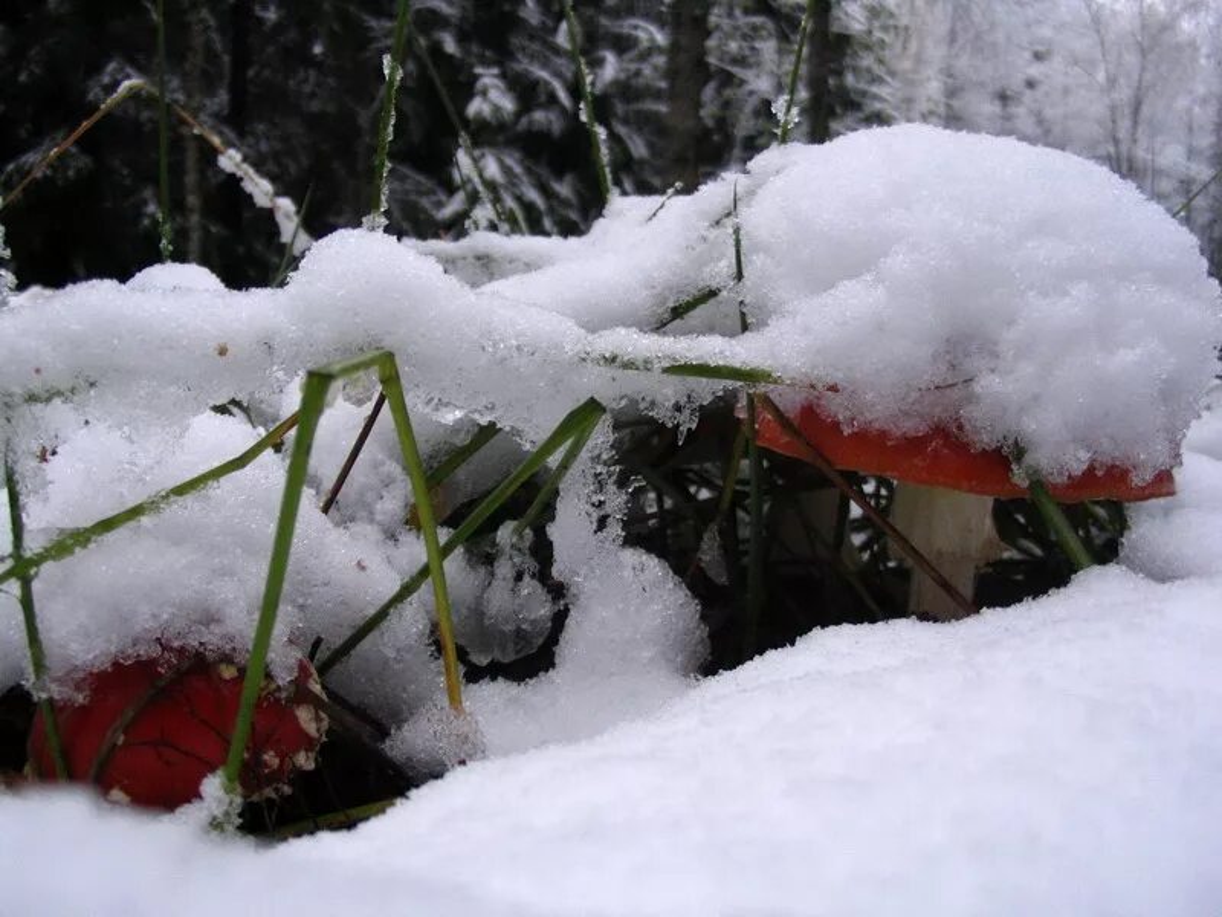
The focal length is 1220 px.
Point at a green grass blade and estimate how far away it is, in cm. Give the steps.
Location: (752, 486)
Edges: (733, 197), (752, 651)
Size in the image = sqrt((752 - 733)^2 + (651 - 197)^2) = 454 px
Real size ≈ 12.7 cm
Depth = focal length * real size / size in the image = 1220 * 12.7 / 454 = 34.1 cm
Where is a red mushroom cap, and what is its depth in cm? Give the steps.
Location: (940, 460)
Edges: (756, 430), (1169, 494)
Size in the image = sqrt((1169 - 756)^2 + (494 - 430)^2) = 418 px
Real size ≈ 10.9 cm
Depth = focal length * real size / size in the image = 1220 * 10.9 / 418 = 31.8 cm
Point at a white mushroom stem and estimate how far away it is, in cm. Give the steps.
Location: (944, 543)
Edges: (941, 488), (950, 619)
Size in the image = sqrt((950 - 941)^2 + (619 - 488)^2) = 131 px
Real size ≈ 4.1 cm
Depth = focal length * real size / size in the image = 1220 * 4.1 / 131 = 38.2 cm
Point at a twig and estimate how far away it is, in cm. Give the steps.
Location: (863, 505)
Edges: (756, 396), (973, 613)
Size in the image = sqrt((973 - 756)^2 + (613 - 396)^2) = 307 px
Real size ≈ 8.1 cm
Depth = focal length * real size / size in the image = 1220 * 8.1 / 307 = 32.2 cm
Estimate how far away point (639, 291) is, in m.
0.36
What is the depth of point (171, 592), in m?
0.27
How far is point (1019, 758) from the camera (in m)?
0.21
